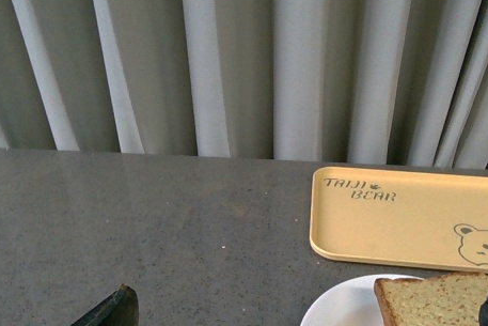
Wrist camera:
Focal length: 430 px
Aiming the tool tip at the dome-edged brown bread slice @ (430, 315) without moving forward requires 122 mm right and 172 mm down.
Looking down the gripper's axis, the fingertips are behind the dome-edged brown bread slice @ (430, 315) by 175 mm.
